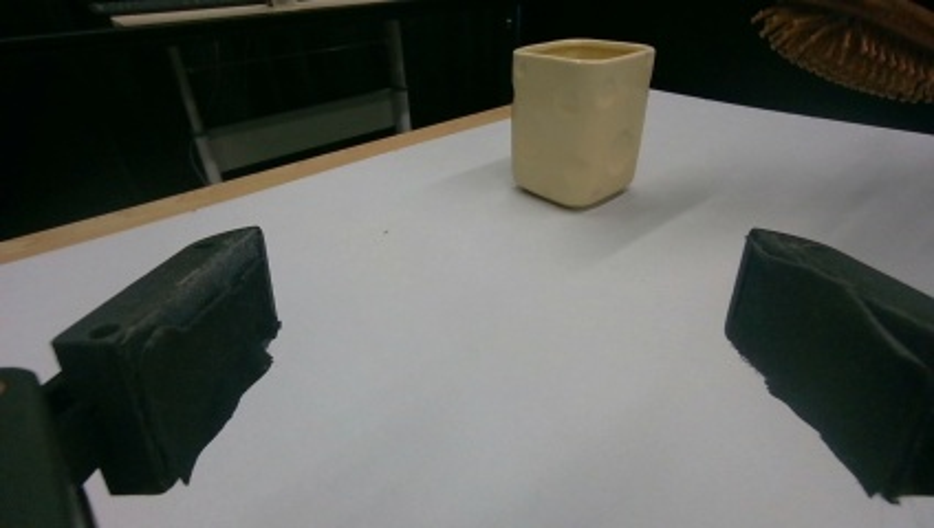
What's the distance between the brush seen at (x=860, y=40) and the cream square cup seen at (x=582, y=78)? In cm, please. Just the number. 15.3
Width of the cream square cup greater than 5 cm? yes
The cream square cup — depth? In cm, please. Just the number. 31.5
